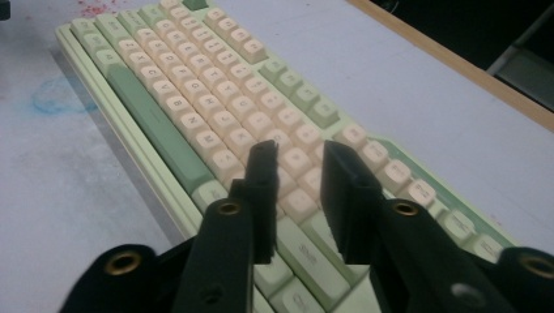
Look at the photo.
Given 8 inches, is the point at (422, 73) nearer the camera than that? Write 1 for yes and 0 for no. 0
Given 17 inches, is the point at (28, 42) nearer the camera than that? Write 1 for yes and 0 for no. 1
Given 4.3 inches, is the point at (201, 18) nearer the camera than that? Write 1 for yes and 0 for no. 0
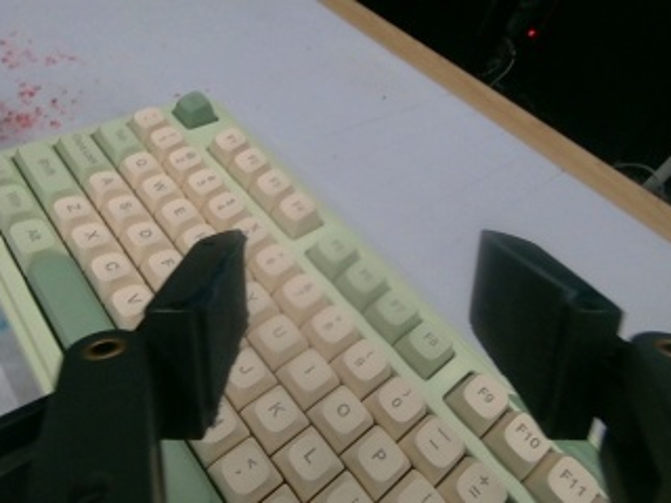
Given 9 inches, is the point at (55, 61) nearer the camera than that? Write 1 for yes and 0 for no. 0
Given 70 inches, is the point at (640, 112) nearer the camera than that? Write 1 for yes and 0 for no. 1
Given 10 inches, is the point at (470, 478) nearer the camera than that? Write 1 for yes and 0 for no. 1
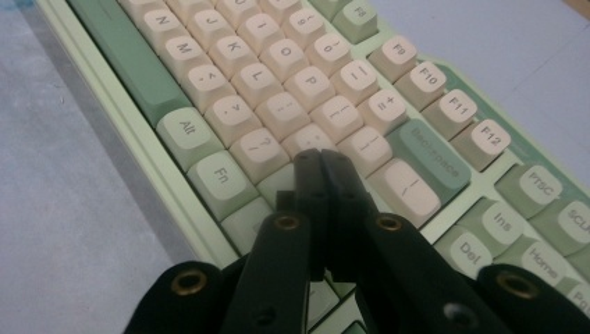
Given 1 inch, is the point at (351, 233) nearer the camera than that? Write 1 for yes and 0 for no. 0
Given 2 inches, is the point at (491, 249) nearer the camera than that? Write 1 for yes and 0 for no. 0
Given 3.3 inches, is the point at (512, 113) nearer the camera than that? Write 1 for yes and 0 for no. 0
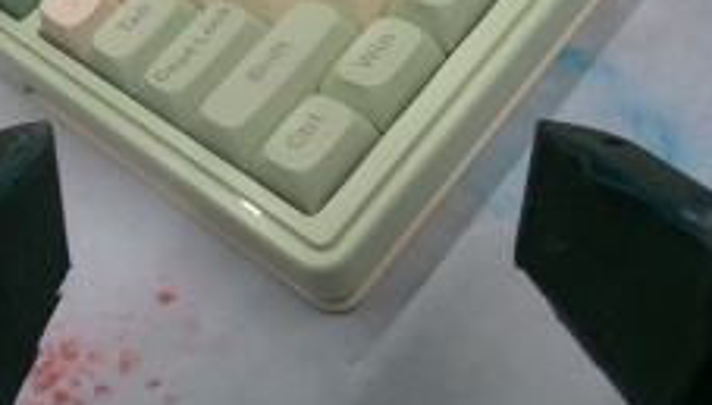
Given 3 inches, is the point at (381, 299) nearer the camera than that? Write 1 for yes and 0 for no. 0
Given 4.5 inches, is the point at (79, 233) nearer the camera than that? Write 1 for yes and 0 for no. 0
Given 6 inches, is the point at (42, 302) nearer the camera than that? Write 1 for yes and 0 for no. 1
